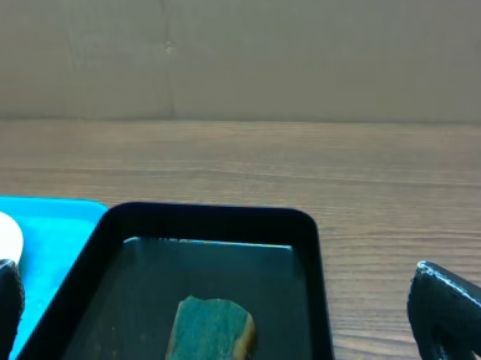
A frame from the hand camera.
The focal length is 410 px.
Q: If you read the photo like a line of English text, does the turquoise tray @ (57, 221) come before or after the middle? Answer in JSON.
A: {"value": "before"}
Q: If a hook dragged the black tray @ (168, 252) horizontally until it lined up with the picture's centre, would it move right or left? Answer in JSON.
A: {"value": "right"}
